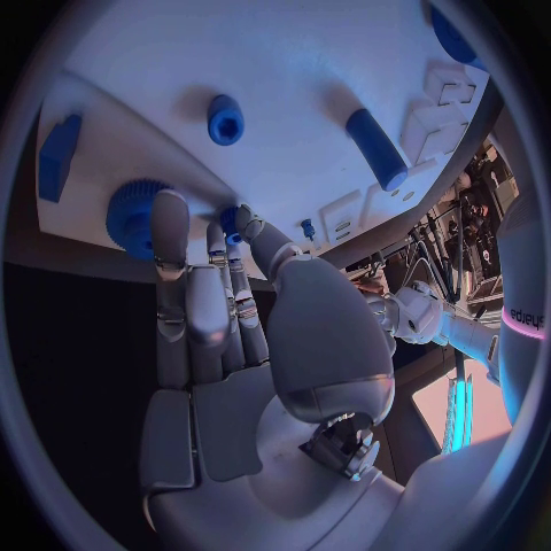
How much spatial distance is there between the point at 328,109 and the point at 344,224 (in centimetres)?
16.1

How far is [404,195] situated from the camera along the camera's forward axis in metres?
0.17

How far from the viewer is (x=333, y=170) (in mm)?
102

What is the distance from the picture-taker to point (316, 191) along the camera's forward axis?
0.13 m

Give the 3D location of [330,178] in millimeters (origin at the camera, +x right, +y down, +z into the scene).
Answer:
(49, -65, 115)

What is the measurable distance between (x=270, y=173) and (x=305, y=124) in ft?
0.12

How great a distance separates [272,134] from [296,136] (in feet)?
0.04

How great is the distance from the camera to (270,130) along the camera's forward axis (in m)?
0.06

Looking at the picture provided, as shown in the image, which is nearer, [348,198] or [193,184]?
[193,184]

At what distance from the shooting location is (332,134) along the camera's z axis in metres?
0.07

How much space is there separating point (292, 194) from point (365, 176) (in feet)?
0.25

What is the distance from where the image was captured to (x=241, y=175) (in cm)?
8.8

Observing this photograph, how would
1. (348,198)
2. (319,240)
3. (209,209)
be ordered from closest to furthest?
(209,209)
(348,198)
(319,240)

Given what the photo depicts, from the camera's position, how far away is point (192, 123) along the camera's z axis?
0.169 ft

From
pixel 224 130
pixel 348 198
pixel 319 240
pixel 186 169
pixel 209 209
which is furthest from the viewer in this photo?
pixel 319 240

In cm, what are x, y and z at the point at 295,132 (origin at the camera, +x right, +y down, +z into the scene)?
(1.3, -5.9, 6.7)

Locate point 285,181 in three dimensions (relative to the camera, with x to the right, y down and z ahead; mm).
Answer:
(10, -54, 104)

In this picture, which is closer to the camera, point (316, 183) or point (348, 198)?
point (316, 183)

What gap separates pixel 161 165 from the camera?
66mm

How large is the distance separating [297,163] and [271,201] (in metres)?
0.04

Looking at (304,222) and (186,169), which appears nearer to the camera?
(186,169)

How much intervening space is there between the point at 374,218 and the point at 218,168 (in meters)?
0.25

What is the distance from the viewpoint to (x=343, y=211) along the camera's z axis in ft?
0.55
